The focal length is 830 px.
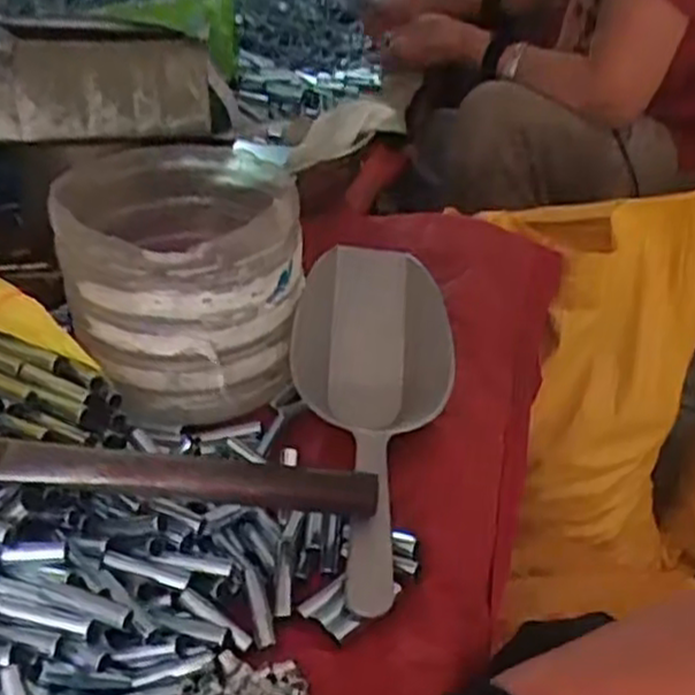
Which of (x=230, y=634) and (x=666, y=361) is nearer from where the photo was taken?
(x=230, y=634)

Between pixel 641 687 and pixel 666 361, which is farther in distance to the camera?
pixel 666 361

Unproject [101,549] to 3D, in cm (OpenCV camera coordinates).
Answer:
(-13.3, 10.9, 45.1)

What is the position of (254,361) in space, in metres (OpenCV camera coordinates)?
(-0.060, 0.010, 0.544)

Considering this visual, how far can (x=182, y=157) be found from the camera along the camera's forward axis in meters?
0.583

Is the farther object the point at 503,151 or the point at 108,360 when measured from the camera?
the point at 503,151

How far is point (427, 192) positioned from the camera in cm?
104.8

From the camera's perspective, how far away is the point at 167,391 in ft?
1.769

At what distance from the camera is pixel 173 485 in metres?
0.447

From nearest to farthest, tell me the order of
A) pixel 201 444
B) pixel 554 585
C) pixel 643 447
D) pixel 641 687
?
pixel 641 687, pixel 201 444, pixel 554 585, pixel 643 447

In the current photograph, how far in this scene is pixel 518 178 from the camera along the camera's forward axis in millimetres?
1014

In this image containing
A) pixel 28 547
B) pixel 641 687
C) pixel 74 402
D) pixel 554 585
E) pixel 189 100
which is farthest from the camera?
pixel 554 585

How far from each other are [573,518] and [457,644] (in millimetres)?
494

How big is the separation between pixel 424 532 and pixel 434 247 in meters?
0.347

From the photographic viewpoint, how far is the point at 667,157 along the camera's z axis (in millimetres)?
1070

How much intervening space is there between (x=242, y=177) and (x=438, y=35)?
0.466m

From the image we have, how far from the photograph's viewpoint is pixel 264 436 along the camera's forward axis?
559mm

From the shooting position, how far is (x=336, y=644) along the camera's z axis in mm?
429

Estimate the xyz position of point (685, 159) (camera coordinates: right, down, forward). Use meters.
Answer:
(0.444, -0.247, 1.090)

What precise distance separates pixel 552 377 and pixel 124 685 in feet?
1.780

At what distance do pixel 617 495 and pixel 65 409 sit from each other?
615mm

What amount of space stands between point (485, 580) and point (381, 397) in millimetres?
166

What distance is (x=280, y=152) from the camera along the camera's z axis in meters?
0.826
